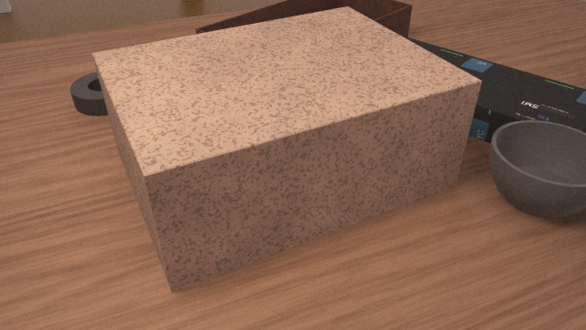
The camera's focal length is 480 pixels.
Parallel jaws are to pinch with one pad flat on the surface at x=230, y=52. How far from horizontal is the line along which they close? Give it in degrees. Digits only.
90

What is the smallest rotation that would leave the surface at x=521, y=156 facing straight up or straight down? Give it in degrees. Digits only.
62

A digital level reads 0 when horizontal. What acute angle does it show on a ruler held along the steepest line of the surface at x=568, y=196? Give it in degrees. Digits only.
84

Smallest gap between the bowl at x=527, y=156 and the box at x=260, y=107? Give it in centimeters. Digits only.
1.9

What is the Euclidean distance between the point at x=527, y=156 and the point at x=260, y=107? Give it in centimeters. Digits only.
23.8

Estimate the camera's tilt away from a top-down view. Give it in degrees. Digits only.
53

